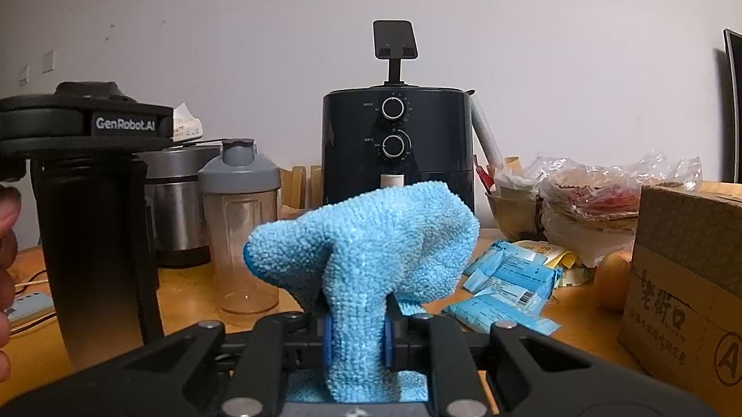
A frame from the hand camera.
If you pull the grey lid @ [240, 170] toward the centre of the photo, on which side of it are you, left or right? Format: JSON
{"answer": "right"}
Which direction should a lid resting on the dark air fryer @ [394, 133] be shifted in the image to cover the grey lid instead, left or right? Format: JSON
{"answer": "left"}
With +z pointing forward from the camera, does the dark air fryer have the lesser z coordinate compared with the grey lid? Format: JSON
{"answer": "no"}
